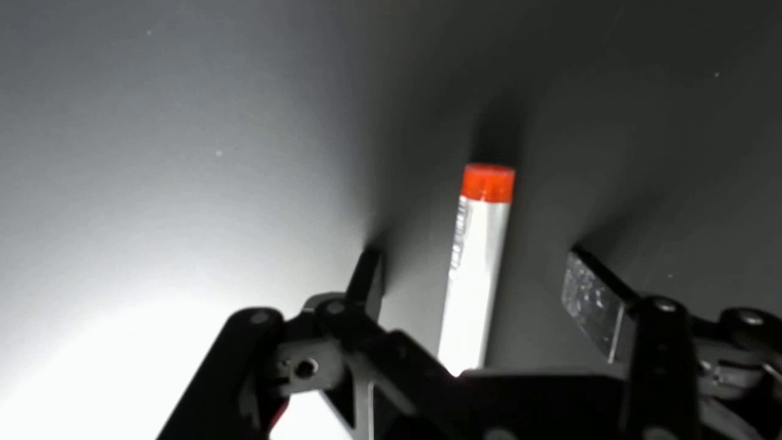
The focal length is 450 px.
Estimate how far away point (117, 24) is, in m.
0.134
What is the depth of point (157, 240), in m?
0.157
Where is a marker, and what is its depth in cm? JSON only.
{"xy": [476, 268], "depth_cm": 15.0}
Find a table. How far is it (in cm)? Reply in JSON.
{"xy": [183, 122], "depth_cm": 14.5}
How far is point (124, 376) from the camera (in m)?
0.174
